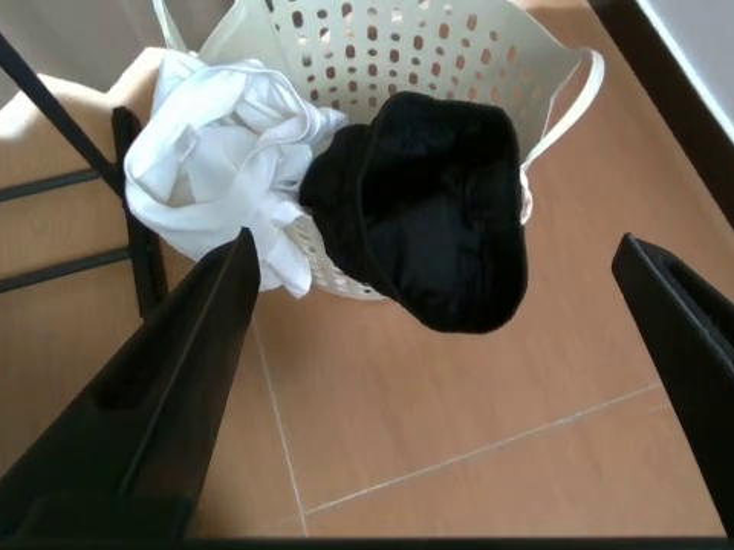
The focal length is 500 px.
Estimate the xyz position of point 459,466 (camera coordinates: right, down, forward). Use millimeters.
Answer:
(132, 272, 695)

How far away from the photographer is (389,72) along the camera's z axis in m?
0.767

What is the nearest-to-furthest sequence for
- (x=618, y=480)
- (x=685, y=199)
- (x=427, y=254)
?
(x=427, y=254) → (x=618, y=480) → (x=685, y=199)

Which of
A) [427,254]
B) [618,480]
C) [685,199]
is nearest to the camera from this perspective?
[427,254]

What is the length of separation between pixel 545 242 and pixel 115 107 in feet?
2.571

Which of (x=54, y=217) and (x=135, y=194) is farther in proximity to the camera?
(x=54, y=217)

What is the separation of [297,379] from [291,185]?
0.344 metres

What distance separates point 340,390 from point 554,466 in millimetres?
327

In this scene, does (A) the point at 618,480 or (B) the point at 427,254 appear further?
(A) the point at 618,480

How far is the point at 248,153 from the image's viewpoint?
473 millimetres

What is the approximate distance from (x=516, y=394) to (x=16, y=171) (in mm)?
905

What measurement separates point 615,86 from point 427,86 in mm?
473

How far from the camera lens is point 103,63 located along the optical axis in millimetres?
881

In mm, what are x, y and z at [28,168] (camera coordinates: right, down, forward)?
(-577, -181, 884)

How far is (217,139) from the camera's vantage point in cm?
47.7

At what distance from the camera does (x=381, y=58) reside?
747 millimetres

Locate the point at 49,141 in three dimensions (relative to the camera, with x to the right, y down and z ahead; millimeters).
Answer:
(-555, -235, 907)

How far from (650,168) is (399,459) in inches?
27.43

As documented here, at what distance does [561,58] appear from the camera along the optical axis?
53.2 centimetres

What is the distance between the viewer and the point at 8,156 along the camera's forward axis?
89.5 cm

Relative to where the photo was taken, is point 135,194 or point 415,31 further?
point 415,31

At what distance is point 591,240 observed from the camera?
0.833m

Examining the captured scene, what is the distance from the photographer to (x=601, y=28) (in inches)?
40.87
